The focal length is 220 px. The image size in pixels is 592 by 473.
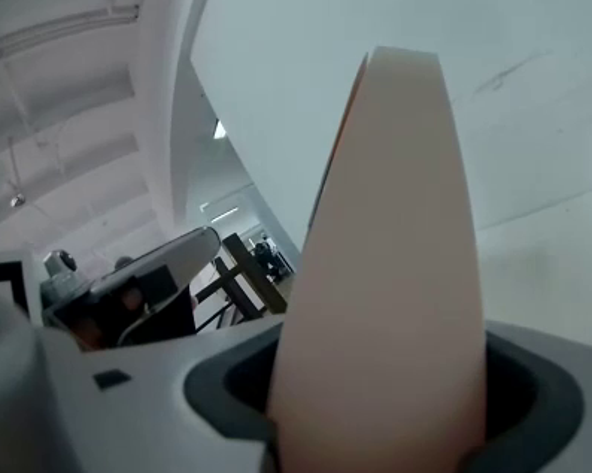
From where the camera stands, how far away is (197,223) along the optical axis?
4.362m

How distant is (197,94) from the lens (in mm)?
1396

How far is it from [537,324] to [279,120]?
854mm

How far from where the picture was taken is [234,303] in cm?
202.1

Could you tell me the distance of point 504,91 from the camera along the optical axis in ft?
0.765

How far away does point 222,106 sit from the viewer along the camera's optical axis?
976 mm

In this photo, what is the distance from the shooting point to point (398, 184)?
3.66 inches

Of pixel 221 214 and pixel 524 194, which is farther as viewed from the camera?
pixel 221 214

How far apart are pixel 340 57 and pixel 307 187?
43.8 cm

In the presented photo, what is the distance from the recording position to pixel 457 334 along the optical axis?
0.063 m

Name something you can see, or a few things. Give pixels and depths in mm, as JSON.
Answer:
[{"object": "beige panel", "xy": [392, 275], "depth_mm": 80}]

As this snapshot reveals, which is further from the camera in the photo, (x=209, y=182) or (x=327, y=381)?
(x=209, y=182)

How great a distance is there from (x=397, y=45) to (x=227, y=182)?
447.7cm

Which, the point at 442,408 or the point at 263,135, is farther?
the point at 263,135

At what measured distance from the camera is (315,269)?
8.9 cm

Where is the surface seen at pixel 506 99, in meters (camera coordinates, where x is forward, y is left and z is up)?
(0.238, -0.362, 0.247)

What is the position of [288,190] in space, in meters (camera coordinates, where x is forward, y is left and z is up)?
(0.896, 0.033, 0.180)

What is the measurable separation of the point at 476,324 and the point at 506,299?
0.325m
